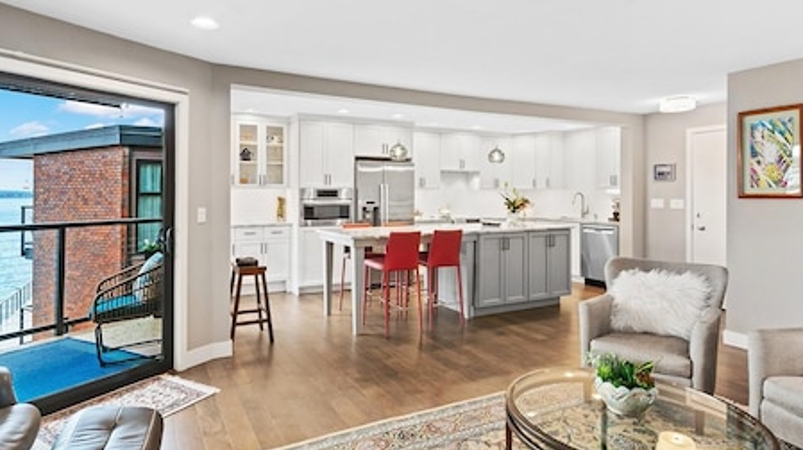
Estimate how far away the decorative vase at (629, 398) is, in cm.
209.2
